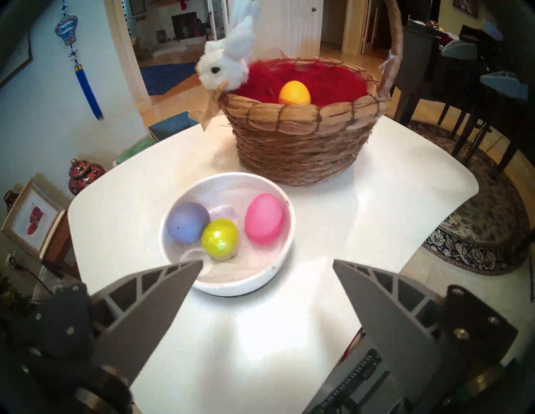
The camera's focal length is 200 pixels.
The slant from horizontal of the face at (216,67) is 73°.
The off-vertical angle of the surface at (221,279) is 39°.
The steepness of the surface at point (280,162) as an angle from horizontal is 84°.
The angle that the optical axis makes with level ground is 51°.
